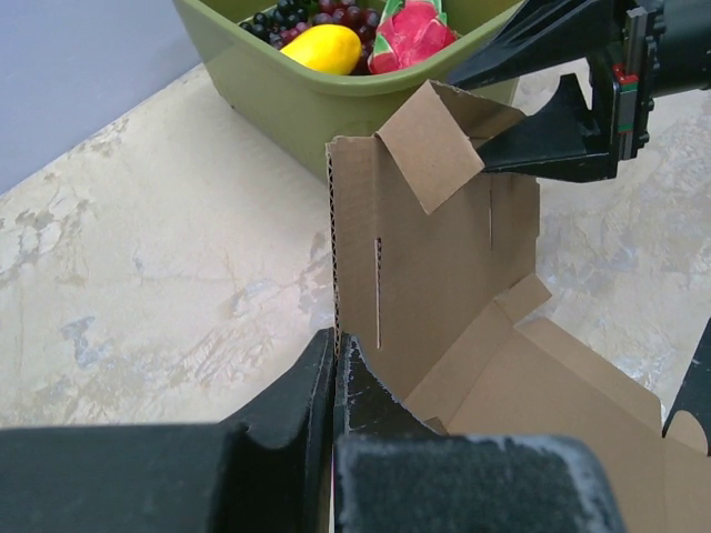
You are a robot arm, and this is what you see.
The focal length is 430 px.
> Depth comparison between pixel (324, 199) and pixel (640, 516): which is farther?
Pixel (324, 199).
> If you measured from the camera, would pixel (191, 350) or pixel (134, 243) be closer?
Pixel (191, 350).
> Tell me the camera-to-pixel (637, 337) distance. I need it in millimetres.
361 millimeters.
